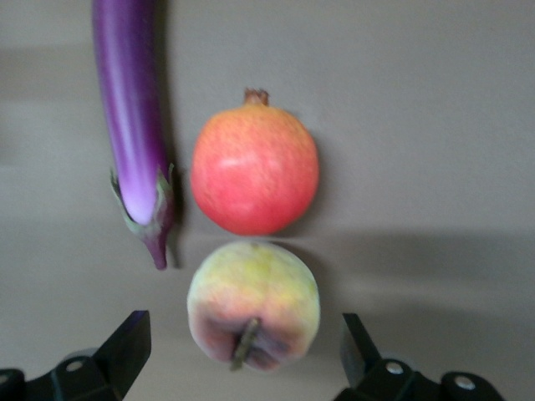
**How far is the peach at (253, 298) from the fingertips along the camera's axes (x right, y down, z forward)? Express x, y, z in millimetres as the signed offset from the fingertips to it.**
(2, -8, 10)

